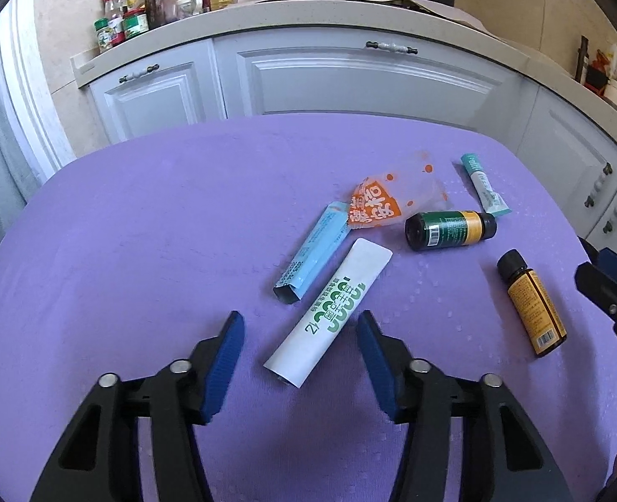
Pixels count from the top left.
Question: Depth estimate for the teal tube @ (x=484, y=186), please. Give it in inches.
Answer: 7.2 in

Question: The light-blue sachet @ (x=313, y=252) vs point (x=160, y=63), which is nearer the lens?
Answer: the light-blue sachet @ (x=313, y=252)

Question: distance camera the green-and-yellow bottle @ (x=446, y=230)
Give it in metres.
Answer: 0.138 m

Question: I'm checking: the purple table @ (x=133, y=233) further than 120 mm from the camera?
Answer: yes

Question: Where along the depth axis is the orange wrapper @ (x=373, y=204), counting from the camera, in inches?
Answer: 6.4 in

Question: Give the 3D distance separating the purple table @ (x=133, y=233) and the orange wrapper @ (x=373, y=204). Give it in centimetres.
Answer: 18.0 cm

